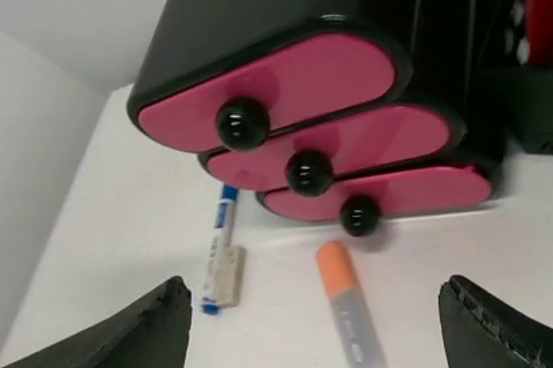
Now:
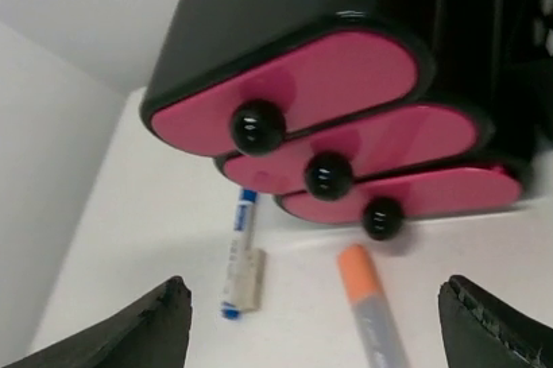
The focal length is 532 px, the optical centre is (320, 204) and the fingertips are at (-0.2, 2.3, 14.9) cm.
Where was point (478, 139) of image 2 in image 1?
[451, 139]
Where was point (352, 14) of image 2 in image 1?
[335, 17]
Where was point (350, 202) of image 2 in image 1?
[329, 200]
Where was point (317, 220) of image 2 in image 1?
[296, 217]
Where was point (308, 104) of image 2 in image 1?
[291, 102]
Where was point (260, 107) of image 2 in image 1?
[246, 104]
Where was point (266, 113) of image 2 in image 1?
[251, 110]
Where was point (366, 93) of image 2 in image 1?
[347, 93]
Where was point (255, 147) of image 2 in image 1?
[240, 142]
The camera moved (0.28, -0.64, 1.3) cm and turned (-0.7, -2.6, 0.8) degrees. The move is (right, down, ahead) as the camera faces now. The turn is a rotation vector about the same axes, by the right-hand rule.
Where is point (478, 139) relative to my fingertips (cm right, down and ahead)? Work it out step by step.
Same point in image 1: (451, 139)
Lens distortion: small
Without the rotation = (451, 139) rotated by (0.7, 2.6, -0.8) degrees = (476, 130)
Disparity in y = 130 − 139 = -9 px, too small to triangulate
Depth by eye ≈ 26.9 cm
Right of the camera = (x − centre x) × depth / focal length = (478 − 320) × 26.9 / 532 = 8.0 cm
Down from the camera = (y − centre y) × depth / focal length = (139 − 204) × 26.9 / 532 = -3.3 cm
From the fingertips = (right, down, depth) − fingertips = (8.0, -3.3, 26.9) − (-0.2, 2.3, 14.9) = (8.2, -5.6, 12.0) cm
If I closed now, would that point be between the fingertips? no
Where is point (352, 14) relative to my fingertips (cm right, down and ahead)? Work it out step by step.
Same point in image 1: (335, 17)
Lens distortion: small
Without the rotation = (335, 17) rotated by (0.7, 2.6, -0.8) degrees = (357, 9)
Disparity in x = 357 − 352 = 5 px, too small to triangulate
Depth by eye ≈ 21.6 cm
Right of the camera = (x − centre x) × depth / focal length = (352 − 320) × 21.6 / 532 = 1.3 cm
Down from the camera = (y − centre y) × depth / focal length = (14 − 204) × 21.6 / 532 = -7.7 cm
From the fingertips = (right, down, depth) − fingertips = (1.3, -7.7, 21.6) − (-0.2, 2.3, 14.9) = (1.5, -10.0, 6.7) cm
If I closed now, would that point be between the fingertips? no
